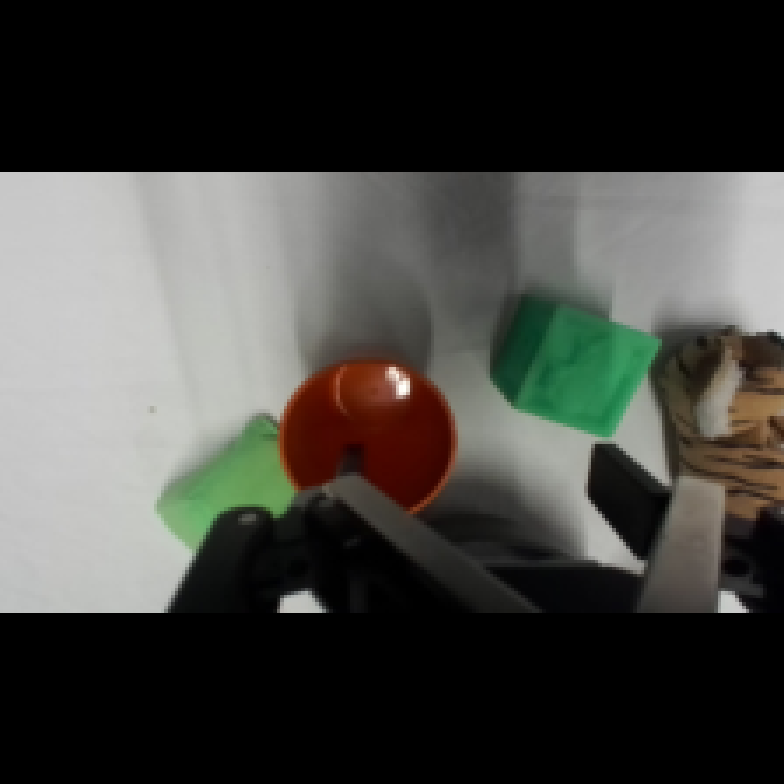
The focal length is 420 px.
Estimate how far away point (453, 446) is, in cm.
19.9
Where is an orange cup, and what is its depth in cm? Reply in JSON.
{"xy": [404, 428], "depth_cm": 25.1}
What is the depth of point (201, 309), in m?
0.247
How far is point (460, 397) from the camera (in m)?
0.263
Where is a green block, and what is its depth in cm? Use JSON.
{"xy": [558, 362], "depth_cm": 20.8}
